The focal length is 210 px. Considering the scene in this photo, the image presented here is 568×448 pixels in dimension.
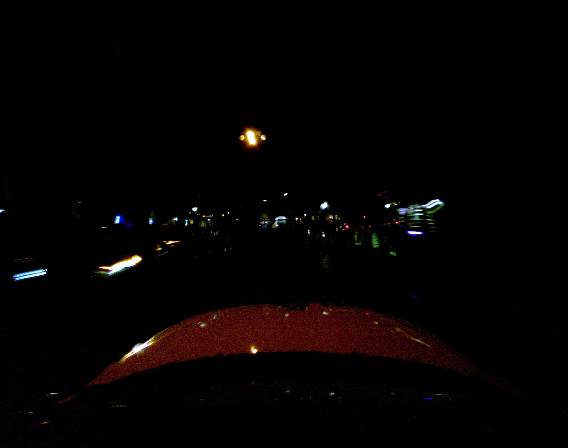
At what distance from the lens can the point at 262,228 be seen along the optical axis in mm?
31996

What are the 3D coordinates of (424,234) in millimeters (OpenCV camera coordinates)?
(4937, 422, 7674)

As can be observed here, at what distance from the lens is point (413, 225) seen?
8790mm

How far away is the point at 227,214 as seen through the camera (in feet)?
109

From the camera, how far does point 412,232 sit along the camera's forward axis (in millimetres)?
8379

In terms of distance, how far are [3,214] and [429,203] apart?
1610cm

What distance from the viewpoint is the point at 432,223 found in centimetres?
767

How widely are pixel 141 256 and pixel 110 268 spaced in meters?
0.56

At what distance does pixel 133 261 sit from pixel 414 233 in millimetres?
8954

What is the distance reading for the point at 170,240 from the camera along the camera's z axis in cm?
515

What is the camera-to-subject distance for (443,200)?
6803 millimetres

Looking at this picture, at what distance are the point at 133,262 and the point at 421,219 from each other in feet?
28.7

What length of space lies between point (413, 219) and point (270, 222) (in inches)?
973

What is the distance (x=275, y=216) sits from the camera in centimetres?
3406

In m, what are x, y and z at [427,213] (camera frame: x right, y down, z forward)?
(5.11, -0.35, 7.79)

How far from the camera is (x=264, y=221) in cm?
3206

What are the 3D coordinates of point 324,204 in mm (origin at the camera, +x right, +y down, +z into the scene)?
(3987, -1985, 22988)
